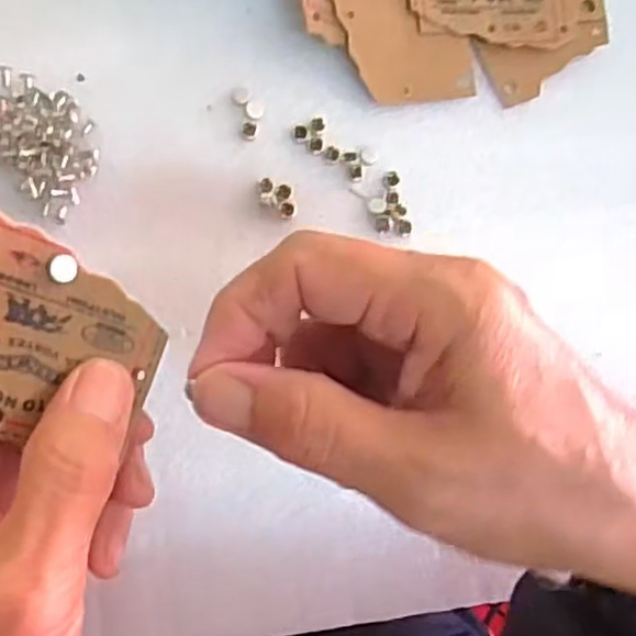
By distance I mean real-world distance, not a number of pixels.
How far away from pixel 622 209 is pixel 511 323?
16.5 centimetres

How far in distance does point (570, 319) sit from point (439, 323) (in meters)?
0.14

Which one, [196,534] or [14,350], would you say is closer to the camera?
[14,350]

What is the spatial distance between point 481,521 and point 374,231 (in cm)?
13.9

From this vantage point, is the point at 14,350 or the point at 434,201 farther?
the point at 434,201

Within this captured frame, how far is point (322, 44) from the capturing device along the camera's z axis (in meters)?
0.30

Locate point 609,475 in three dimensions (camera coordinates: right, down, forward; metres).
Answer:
(0.067, 0.037, 0.180)

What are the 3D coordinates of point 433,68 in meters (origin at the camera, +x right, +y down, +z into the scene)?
(0.043, -0.095, 0.311)

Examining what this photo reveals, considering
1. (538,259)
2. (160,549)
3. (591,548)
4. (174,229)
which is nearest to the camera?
(591,548)

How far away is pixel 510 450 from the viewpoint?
0.581 feet

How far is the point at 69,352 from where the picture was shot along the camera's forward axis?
0.19m

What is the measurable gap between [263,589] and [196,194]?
145mm

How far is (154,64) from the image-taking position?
11.40 inches

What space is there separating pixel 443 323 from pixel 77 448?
3.60 inches

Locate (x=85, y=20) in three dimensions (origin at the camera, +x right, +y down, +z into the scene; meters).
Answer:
(-0.087, -0.110, 0.288)

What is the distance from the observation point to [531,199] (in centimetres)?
31.3

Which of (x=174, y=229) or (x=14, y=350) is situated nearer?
(x=14, y=350)

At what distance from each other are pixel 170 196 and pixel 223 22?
0.230ft

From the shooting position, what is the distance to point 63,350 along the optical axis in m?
0.19

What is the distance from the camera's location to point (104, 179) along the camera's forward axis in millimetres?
275

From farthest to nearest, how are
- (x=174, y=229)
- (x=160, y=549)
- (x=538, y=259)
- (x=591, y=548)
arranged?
(x=538, y=259) > (x=174, y=229) > (x=160, y=549) > (x=591, y=548)

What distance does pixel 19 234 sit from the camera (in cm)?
18.3

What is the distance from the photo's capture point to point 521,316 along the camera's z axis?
0.611 feet
